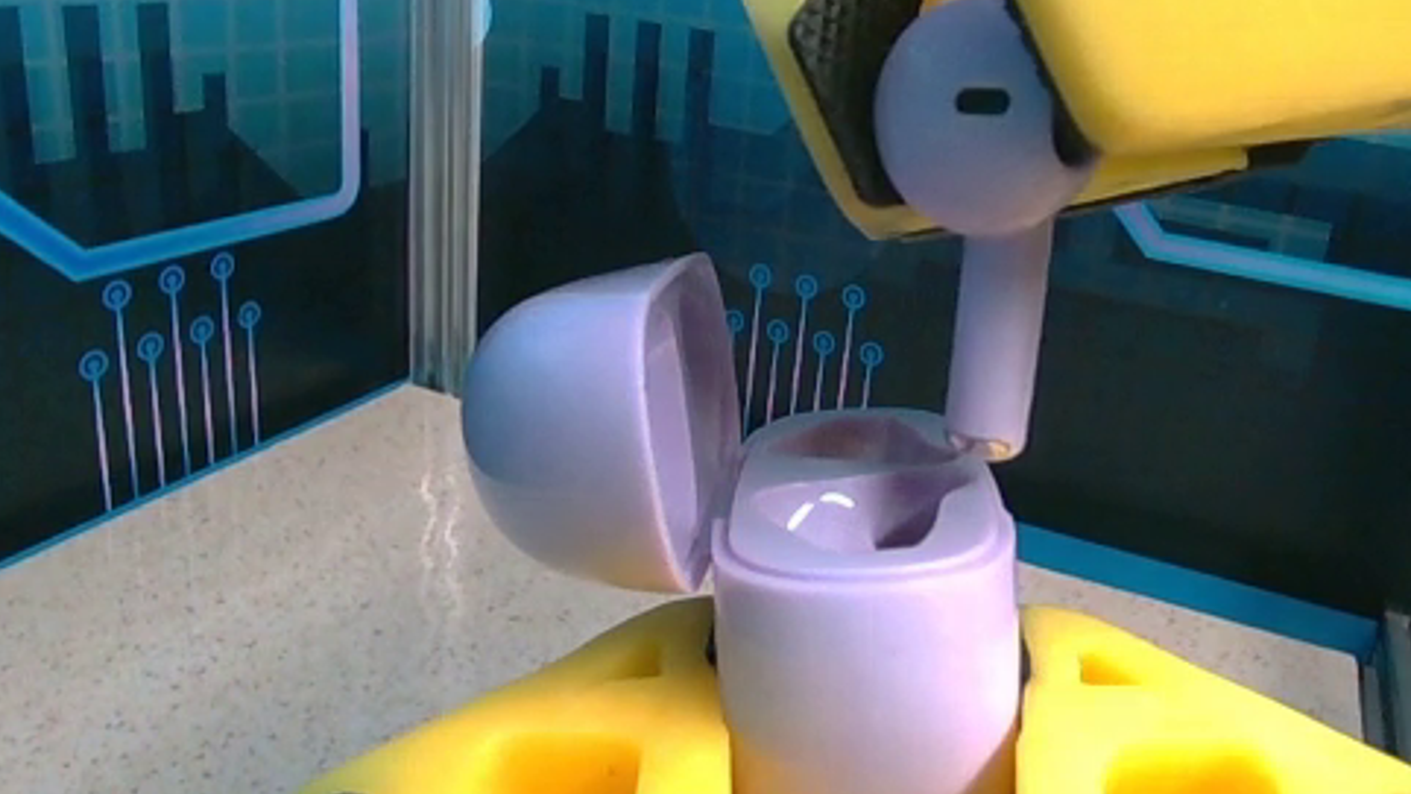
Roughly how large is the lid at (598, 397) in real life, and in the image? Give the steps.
True size ≈ 2.1 cm
Endpoints: (585, 283), (621, 583)
Apparent size = √((621 - 585)² + (583 - 283)²) = 302 px
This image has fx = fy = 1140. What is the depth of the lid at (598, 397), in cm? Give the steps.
Distance = focal length × true size / apparent size = 1140 × 2.1 / 302 = 7.9 cm
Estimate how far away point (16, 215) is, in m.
0.613
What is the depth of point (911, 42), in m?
0.072
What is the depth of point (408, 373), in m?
0.933
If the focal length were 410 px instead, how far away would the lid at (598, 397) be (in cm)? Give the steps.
Distance = focal length × true size / apparent size = 410 × 2.1 / 302 = 2.9 cm
